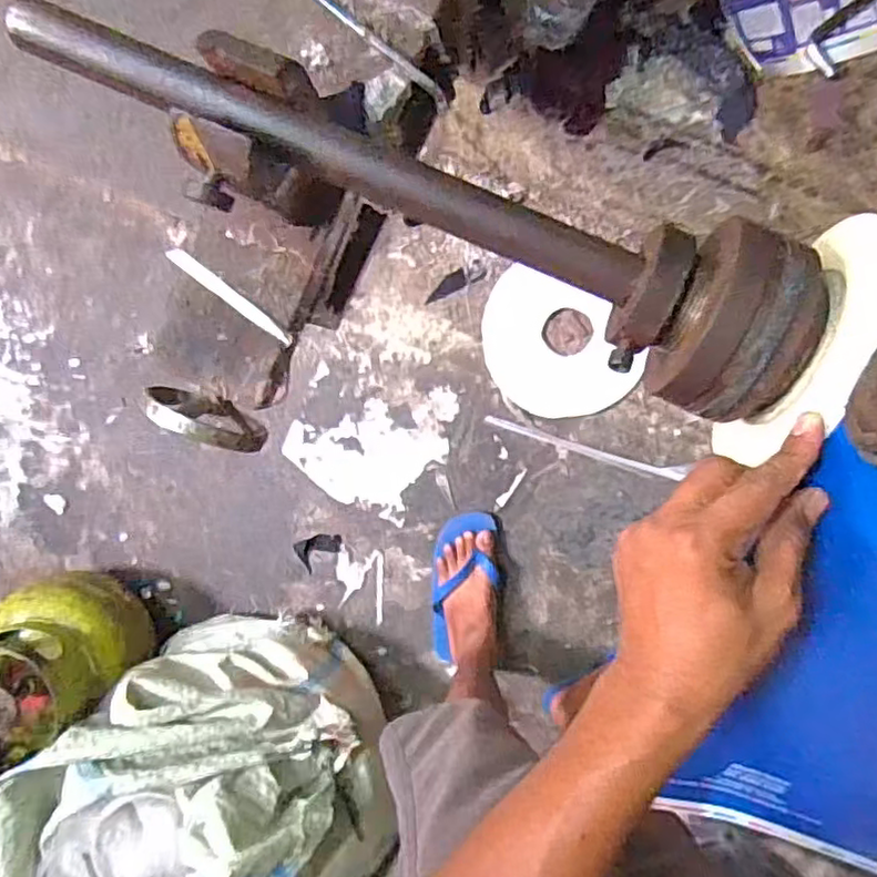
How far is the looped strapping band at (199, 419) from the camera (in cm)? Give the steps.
Edge pixels: (146, 402), (267, 436)
True size ≈ 9.7 cm
Size in the image = √((267 - 146)² + (436 - 402)²) = 126 px
Focal length ≈ 710 px
Distance = focal length · true size / size in the image = 710 · 9.7 / 126 = 54.7 cm
